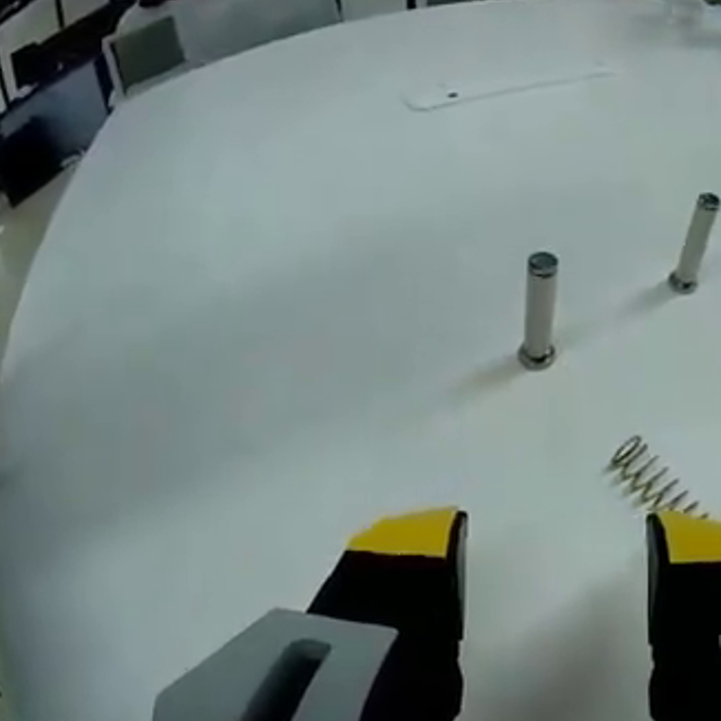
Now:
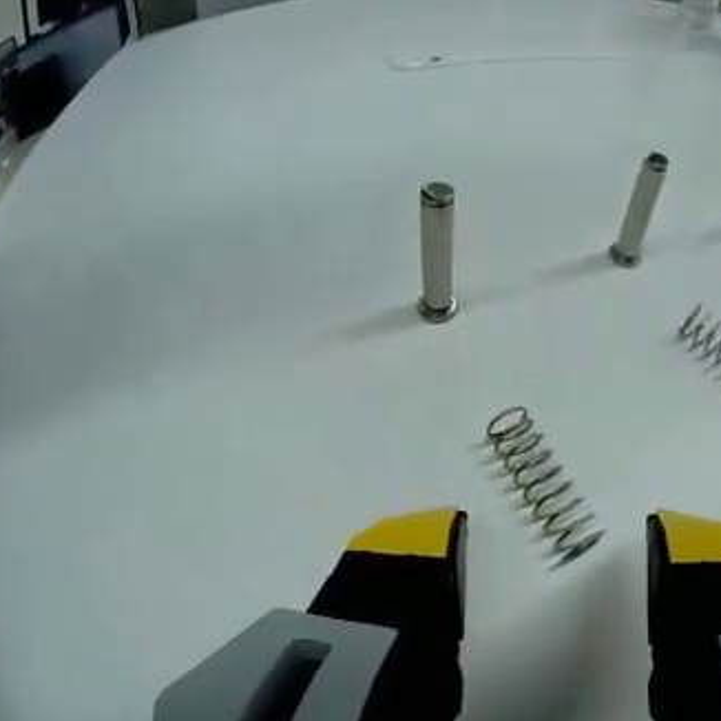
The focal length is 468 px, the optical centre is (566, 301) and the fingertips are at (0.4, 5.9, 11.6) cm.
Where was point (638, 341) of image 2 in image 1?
[709, 362]
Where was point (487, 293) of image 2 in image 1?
[570, 334]
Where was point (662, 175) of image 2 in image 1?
[714, 214]
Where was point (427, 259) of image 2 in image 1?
[531, 319]
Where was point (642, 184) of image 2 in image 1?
[697, 221]
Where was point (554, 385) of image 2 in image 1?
[652, 412]
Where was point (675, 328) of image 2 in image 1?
out of view
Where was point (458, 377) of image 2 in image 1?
[571, 417]
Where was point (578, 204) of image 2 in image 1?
[625, 226]
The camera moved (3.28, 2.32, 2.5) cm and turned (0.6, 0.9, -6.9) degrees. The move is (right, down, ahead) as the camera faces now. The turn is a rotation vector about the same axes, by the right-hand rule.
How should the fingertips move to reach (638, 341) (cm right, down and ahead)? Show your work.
Same point in image 1: (709, 362)
Lens distortion: too large to triangulate
Depth ~ 19.8 cm
Right of the camera = (x - centre x) * depth / focal length = (638 - 566) * 19.8 / 468 = 3.0 cm
Down from the camera = (y - centre y) * depth / focal length = (341 - 301) * 19.8 / 468 = 1.7 cm
Offset = (right, down, depth) - fingertips = (3.0, 1.7, 19.8) - (0.4, 5.9, 11.6) = (2.6, -4.2, 8.2) cm
Between the fingers? no
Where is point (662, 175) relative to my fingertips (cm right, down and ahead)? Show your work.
Same point in image 1: (714, 214)
Lens distortion: small
With the camera's turn undone = (714, 214) rotated by (-0.6, -0.9, 6.9) degrees = (715, 237)
Parallax in y = 237 - 175 = 62 px
Pixels from centre = 237 - 301 = -64 px
Depth = (focal length * move down - pixels from centre * move ahead) / parallax = (468 * 2.32 - (-64) * 2.5) / 62 = (1085.76 - (-160)) / 62 = 1245.76 / 62 = 20.1 cm
Right of the camera ~ 4.3 cm
Down from the camera ~ -5.6 cm
Offset = (right, down, depth) - fingertips = (4.3, -5.6, 20.1) - (0.4, 5.9, 11.6) = (3.9, -11.5, 8.5) cm
Between the fingers? no
